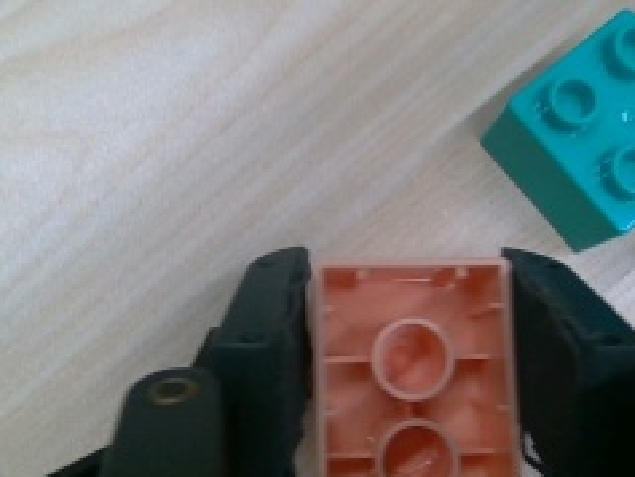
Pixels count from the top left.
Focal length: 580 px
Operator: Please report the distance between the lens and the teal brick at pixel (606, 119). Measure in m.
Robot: Depth: 0.103 metres.
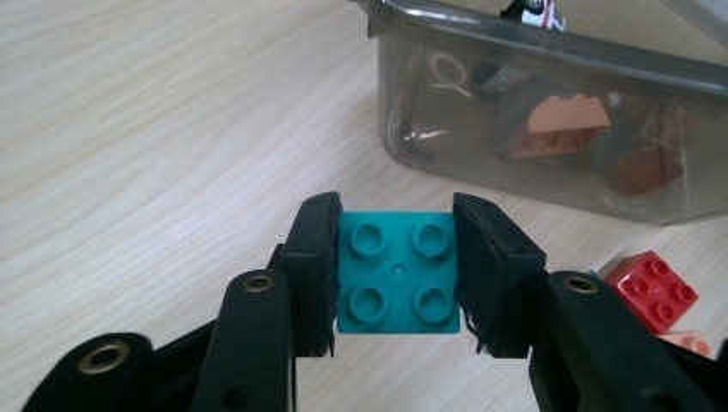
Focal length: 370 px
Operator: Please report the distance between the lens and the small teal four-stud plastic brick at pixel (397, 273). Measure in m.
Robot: Depth: 0.102 metres.
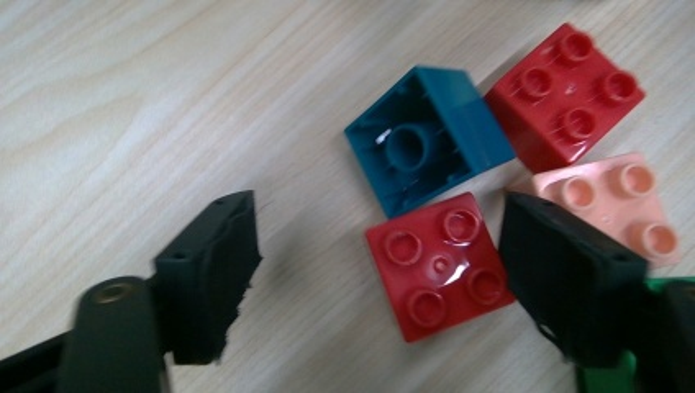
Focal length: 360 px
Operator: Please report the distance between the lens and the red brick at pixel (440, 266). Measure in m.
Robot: Depth: 0.095 metres.
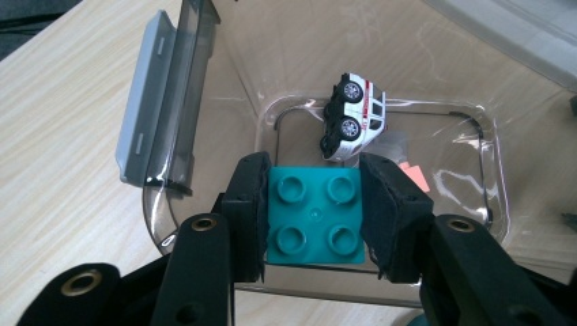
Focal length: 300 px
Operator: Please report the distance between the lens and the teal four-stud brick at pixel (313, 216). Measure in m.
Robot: Depth: 0.104 metres.
